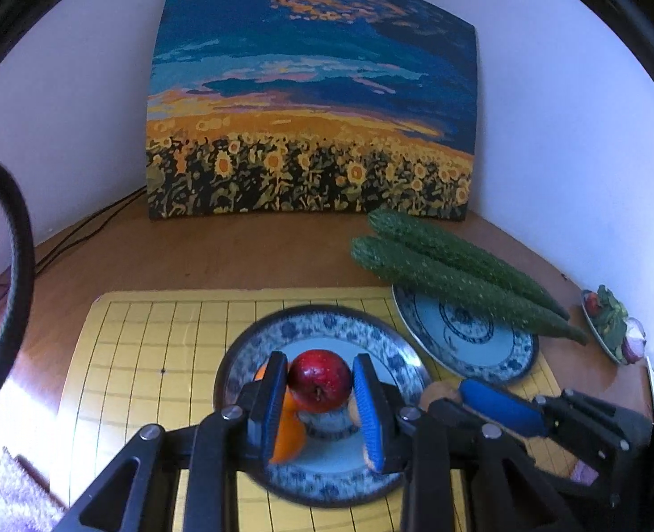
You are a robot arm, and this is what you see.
Input: Estimate the camera's range to point 521,388.
1. 11 cm
2. 19 cm
3. 34 cm
4. 62 cm
Output: 2
Input: How far is point 510,231 from where the picture was taken?
1. 83 cm
2. 278 cm
3. 152 cm
4. 46 cm
Output: 4
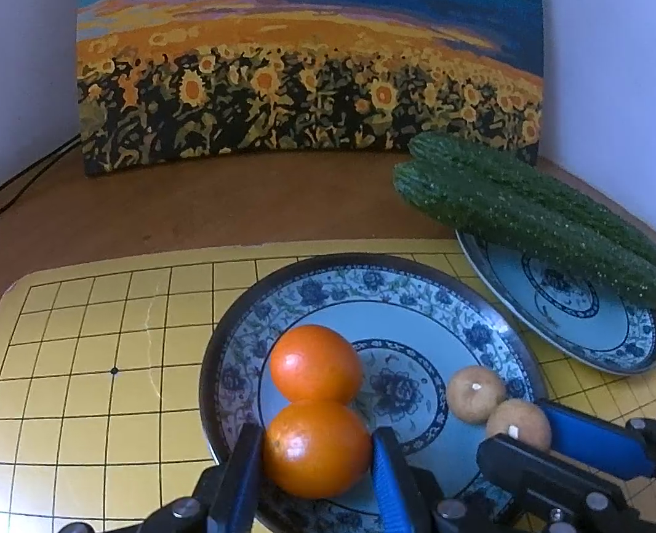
Input: Estimate the camera's range to point 253,60.
1. 57 cm
2. 15 cm
3. 29 cm
Output: 3
Input: How far is point 47,184 from where the picture was taken?
1. 14 cm
2. 28 cm
3. 55 cm
4. 7 cm
Output: 2
